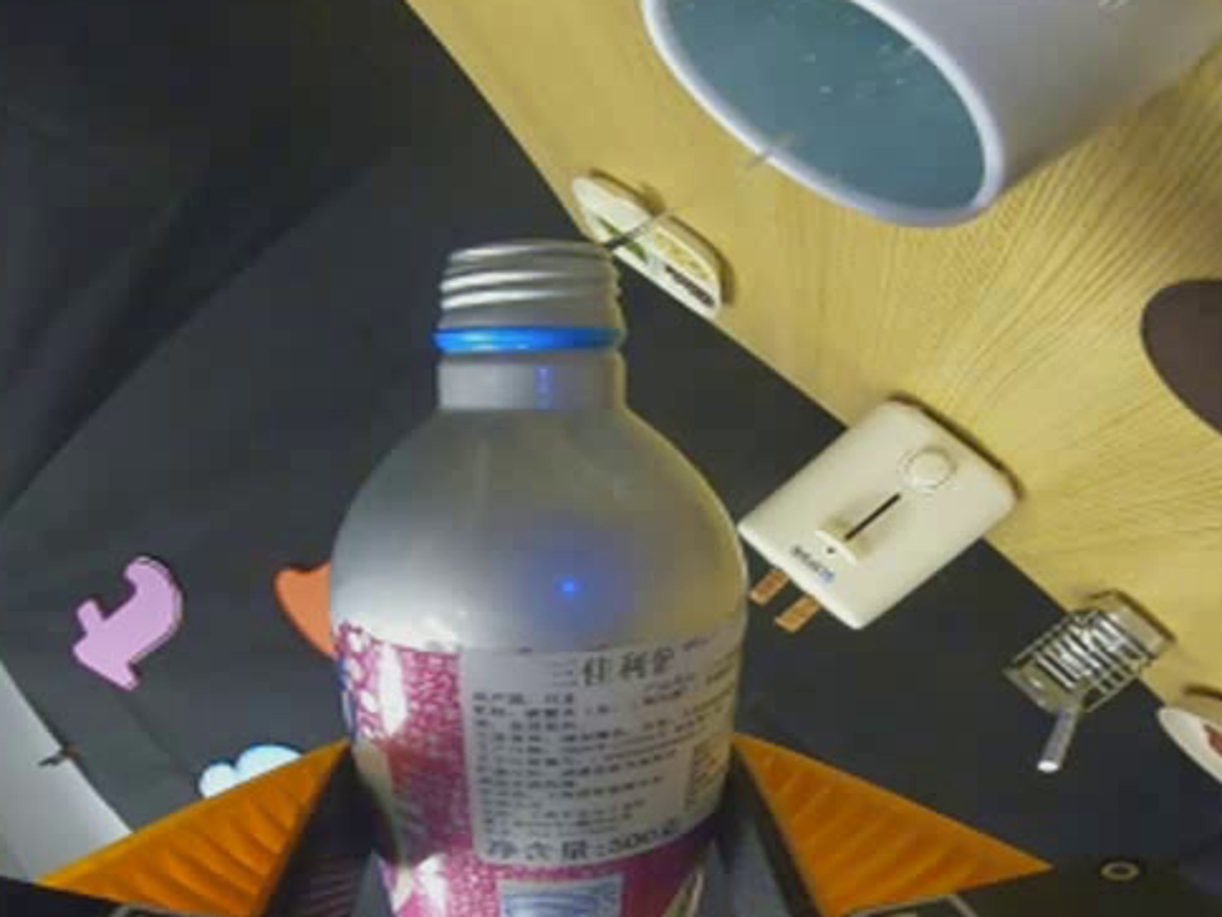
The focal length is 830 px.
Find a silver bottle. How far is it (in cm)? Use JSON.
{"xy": [544, 610], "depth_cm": 9.8}
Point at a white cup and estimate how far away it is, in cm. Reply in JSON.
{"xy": [958, 3], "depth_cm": 6.3}
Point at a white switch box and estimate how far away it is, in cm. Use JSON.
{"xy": [902, 496], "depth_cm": 42.6}
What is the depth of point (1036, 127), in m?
0.072
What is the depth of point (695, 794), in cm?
11.3
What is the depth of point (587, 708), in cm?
10.0
